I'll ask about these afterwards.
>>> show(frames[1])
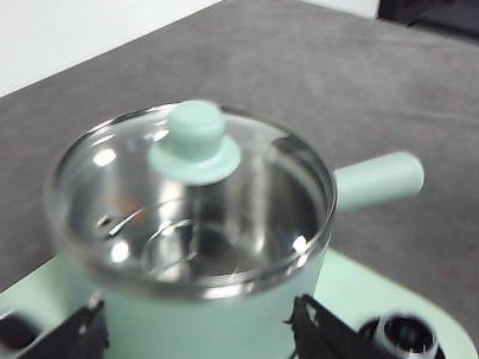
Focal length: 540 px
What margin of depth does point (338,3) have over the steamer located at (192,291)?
~1081 mm
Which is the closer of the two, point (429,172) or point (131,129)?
Point (131,129)
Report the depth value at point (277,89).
~691 mm
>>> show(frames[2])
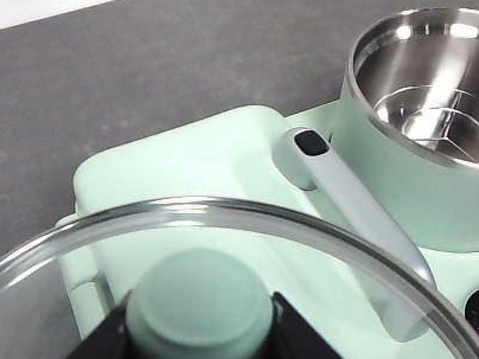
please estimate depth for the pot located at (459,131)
~415 mm
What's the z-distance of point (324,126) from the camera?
~437 mm
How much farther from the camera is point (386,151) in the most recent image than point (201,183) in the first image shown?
56 mm
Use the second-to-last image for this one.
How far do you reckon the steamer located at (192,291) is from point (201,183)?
~63 mm
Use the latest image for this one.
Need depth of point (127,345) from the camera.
~97 mm
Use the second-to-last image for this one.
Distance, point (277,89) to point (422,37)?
~288 mm
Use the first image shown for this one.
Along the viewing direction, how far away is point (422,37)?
~839 mm
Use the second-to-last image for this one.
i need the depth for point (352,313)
~342 mm
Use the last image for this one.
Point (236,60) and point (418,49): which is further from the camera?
Point (236,60)
